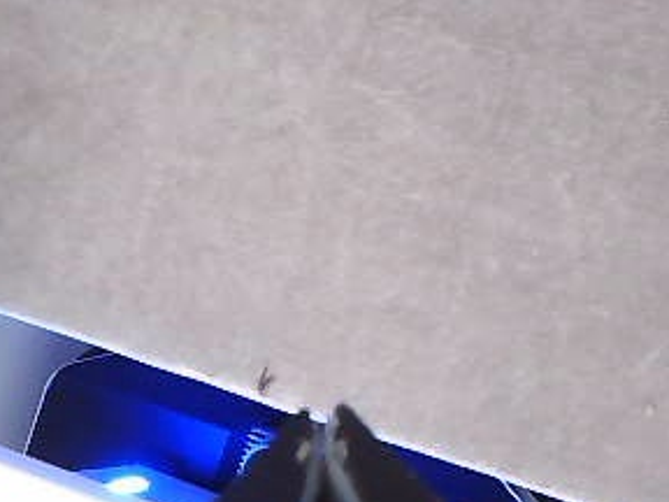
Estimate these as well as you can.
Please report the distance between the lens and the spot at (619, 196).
33.9cm
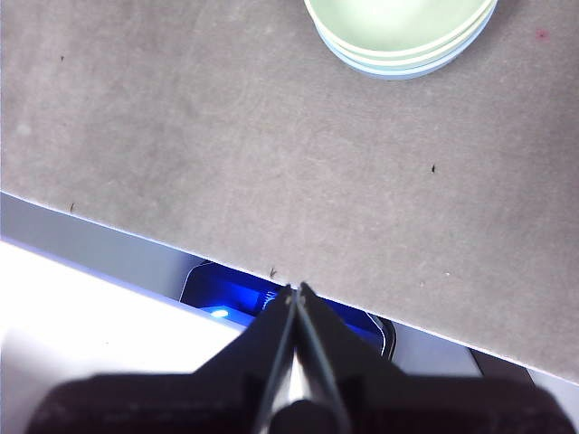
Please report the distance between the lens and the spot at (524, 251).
31.6cm
